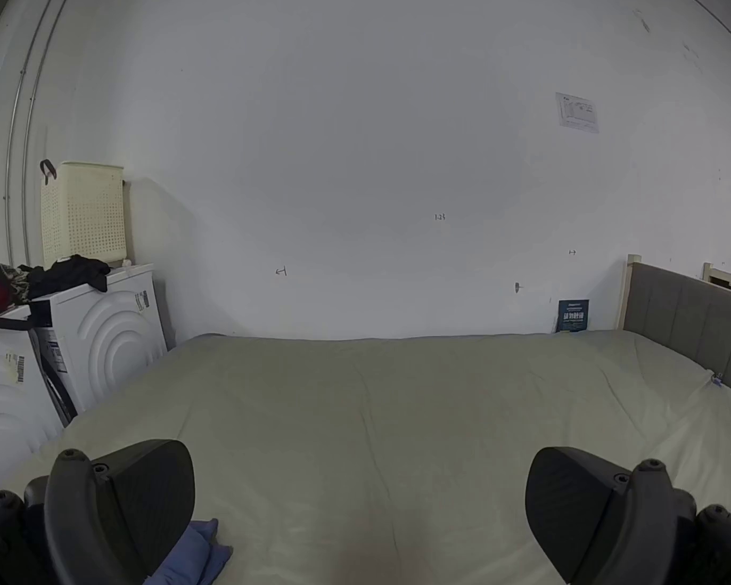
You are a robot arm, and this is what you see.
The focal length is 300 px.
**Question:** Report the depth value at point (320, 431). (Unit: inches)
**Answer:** about 24.0 in

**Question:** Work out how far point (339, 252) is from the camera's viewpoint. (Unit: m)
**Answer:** about 1.174 m

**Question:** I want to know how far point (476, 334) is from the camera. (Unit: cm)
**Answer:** about 119.2 cm

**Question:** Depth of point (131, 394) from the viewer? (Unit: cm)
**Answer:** about 69.7 cm

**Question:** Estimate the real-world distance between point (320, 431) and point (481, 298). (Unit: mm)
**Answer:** about 855 mm

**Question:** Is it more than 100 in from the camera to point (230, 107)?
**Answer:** nope

